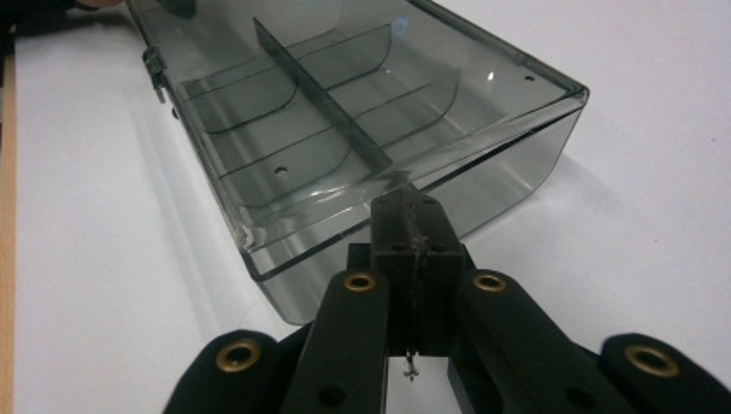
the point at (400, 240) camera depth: 80 millimeters
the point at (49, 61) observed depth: 265 millimeters
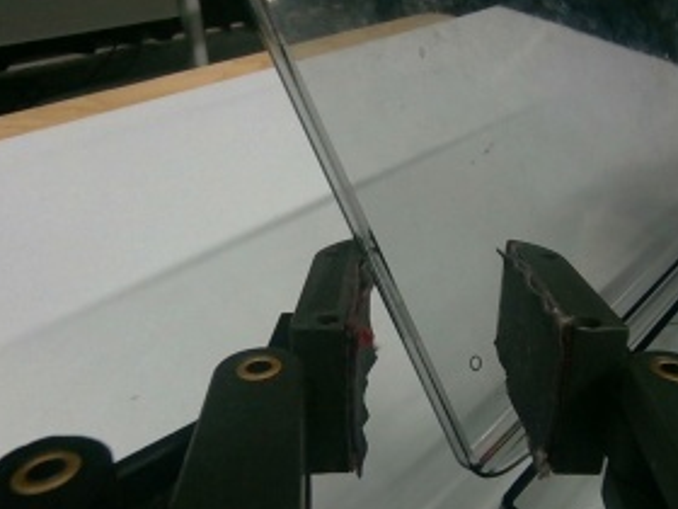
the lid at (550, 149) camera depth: 135 millimeters
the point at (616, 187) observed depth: 149 millimeters
